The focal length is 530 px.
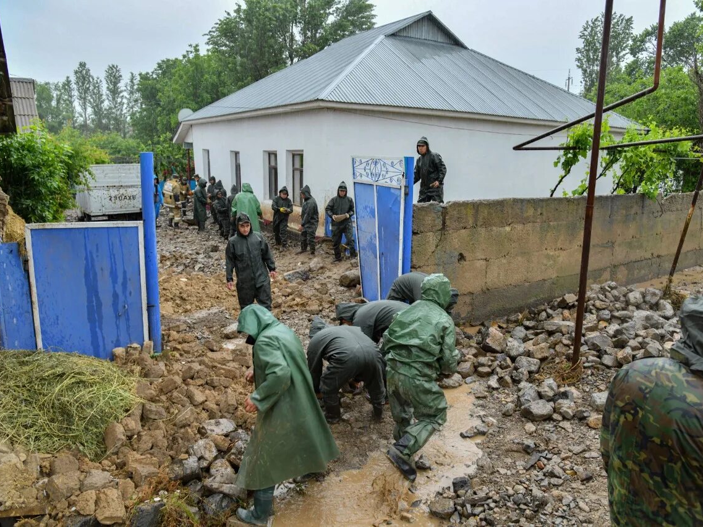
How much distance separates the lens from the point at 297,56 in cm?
3253

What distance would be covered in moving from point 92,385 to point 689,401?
4278 millimetres

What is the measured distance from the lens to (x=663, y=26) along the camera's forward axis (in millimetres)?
4697

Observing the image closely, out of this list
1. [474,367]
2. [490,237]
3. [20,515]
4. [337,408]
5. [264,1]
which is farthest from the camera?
[264,1]

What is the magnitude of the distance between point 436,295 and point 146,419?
8.46 feet

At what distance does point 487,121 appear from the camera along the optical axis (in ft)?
43.2

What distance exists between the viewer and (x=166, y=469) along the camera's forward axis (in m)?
3.83

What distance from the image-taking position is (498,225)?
282 inches

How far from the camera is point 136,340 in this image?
5428 millimetres

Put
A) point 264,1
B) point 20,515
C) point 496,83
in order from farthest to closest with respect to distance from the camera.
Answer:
point 264,1
point 496,83
point 20,515

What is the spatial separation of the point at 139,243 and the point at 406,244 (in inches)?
119

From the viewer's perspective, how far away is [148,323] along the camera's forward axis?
5.48 metres

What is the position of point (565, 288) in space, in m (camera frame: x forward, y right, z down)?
(8.21, 3.36, 0.40)

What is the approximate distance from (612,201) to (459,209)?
10.8 ft

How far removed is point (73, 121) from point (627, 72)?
71.1 metres

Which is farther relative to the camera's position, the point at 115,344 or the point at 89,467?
the point at 115,344

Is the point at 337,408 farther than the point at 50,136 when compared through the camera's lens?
No

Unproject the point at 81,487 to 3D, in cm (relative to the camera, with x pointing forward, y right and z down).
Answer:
(362, -180, 150)

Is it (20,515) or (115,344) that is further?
(115,344)

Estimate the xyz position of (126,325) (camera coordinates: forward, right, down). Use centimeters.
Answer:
(536, -224, 61)

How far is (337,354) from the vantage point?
14.3 feet

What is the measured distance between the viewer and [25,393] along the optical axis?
426cm

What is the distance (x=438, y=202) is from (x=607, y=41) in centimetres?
330
